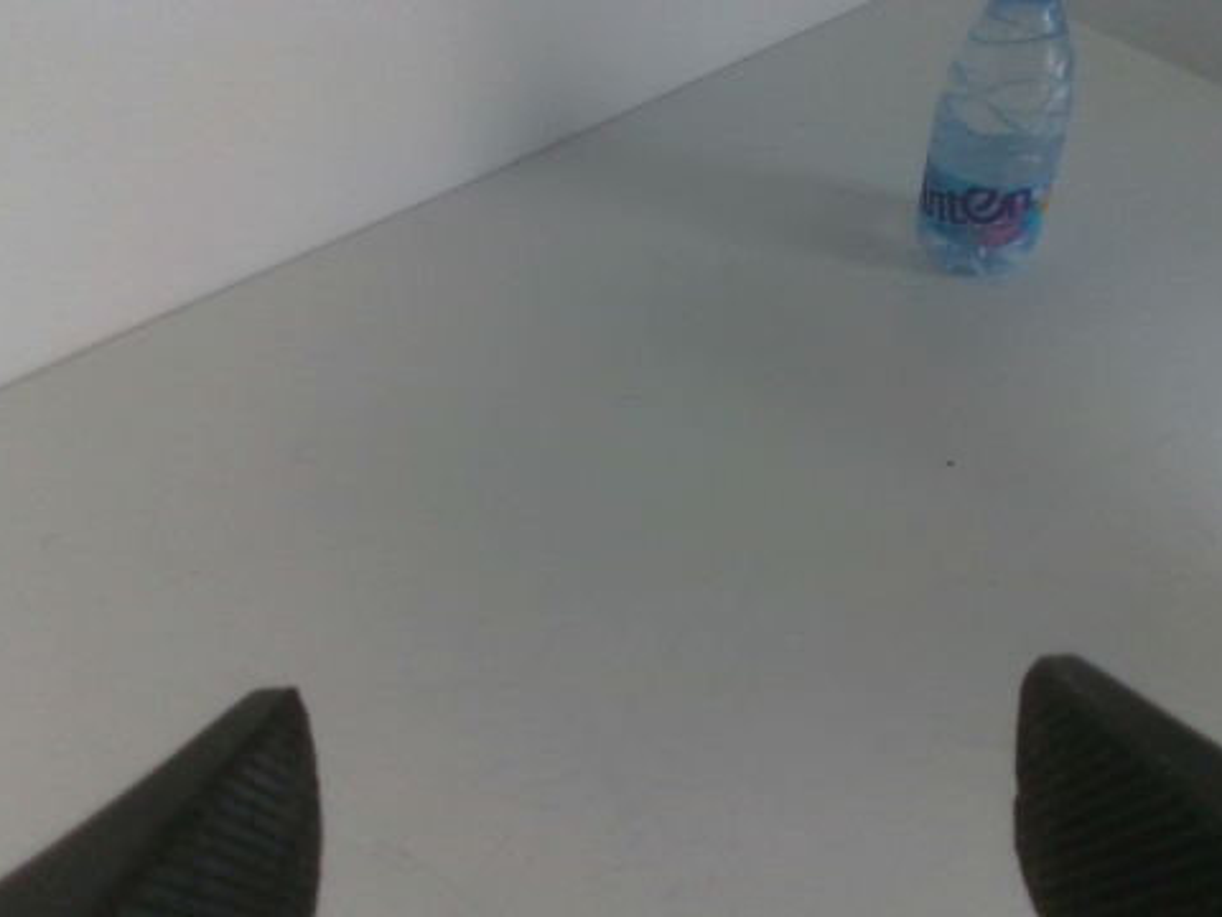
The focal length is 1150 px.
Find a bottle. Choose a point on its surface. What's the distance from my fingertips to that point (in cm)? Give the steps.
Where the fingertips would meet: at (690, 741), depth ≈ 11.9 cm
Bottle: at (1006, 98), depth ≈ 53.2 cm
Ahead = object depth − fingertip depth = 53.2 − 11.9 = 41.3 cm
Right of the fingertips ≈ 15.8 cm
Down from the fingertips ≈ -19.7 cm
Distance = √(ahead² + right² + down²) = √(41.3² + 15.8² + (-19.7)²) = 48.4 cm
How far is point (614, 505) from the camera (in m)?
0.517
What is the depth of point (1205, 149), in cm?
67.5
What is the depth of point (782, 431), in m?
0.542
